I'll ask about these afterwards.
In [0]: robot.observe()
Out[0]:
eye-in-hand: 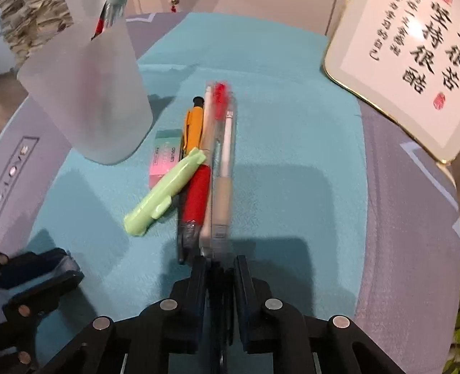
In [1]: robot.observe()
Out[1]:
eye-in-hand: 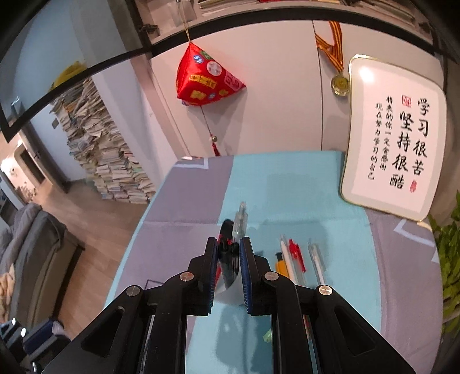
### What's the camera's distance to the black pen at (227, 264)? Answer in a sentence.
From the viewpoint of this photo, the black pen at (227, 264) is 0.131 m away.

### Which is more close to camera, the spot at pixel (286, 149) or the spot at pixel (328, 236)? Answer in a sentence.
Between the spot at pixel (286, 149) and the spot at pixel (328, 236), the lens is nearest to the spot at pixel (328, 236).

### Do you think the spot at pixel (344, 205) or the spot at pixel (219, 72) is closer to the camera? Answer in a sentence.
Between the spot at pixel (344, 205) and the spot at pixel (219, 72), the one more in the foreground is the spot at pixel (344, 205).

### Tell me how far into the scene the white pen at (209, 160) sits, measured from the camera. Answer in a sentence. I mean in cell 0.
In camera coordinates, the white pen at (209, 160) has a depth of 0.148 m.

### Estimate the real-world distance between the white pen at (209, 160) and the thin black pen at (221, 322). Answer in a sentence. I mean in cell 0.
From the white pen at (209, 160) to the thin black pen at (221, 322) it is 0.102 m.

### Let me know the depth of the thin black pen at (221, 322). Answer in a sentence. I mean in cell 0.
The distance between the lens and the thin black pen at (221, 322) is 0.106 m.

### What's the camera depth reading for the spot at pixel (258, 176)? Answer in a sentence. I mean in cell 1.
The scene depth at the spot at pixel (258, 176) is 0.348 m.

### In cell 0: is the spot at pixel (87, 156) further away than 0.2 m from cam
No

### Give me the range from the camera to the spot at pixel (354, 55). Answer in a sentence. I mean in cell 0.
From the lens, the spot at pixel (354, 55) is about 0.178 m away.

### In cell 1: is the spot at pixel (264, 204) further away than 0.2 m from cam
Yes

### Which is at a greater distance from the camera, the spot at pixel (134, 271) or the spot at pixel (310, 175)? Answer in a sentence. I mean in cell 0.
Between the spot at pixel (134, 271) and the spot at pixel (310, 175), the greater distance from the camera belongs to the spot at pixel (310, 175).

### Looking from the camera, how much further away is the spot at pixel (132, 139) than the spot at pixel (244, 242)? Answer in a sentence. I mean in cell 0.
The spot at pixel (132, 139) is more remote from the camera than the spot at pixel (244, 242) by 0.021 m.

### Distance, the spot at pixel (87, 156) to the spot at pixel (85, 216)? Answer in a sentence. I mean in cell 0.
The real-world distance between the spot at pixel (87, 156) and the spot at pixel (85, 216) is approximately 0.049 m.

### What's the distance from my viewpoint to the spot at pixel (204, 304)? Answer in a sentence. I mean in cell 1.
From the lens, the spot at pixel (204, 304) is about 0.068 m away.

